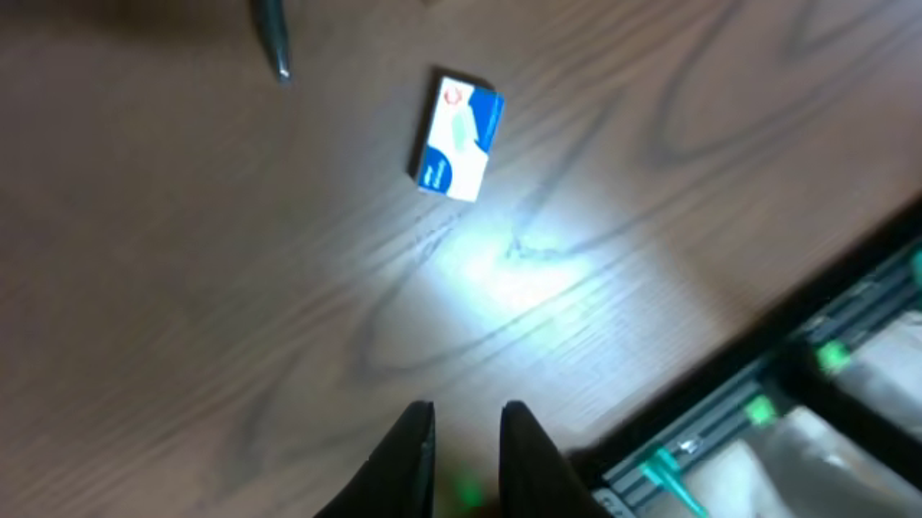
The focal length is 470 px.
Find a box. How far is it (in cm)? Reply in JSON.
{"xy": [468, 105], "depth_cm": 21.2}
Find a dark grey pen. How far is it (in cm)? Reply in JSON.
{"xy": [280, 55], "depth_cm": 19.6}
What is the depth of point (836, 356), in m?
0.325
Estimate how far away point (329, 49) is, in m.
0.204
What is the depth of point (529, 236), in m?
0.260
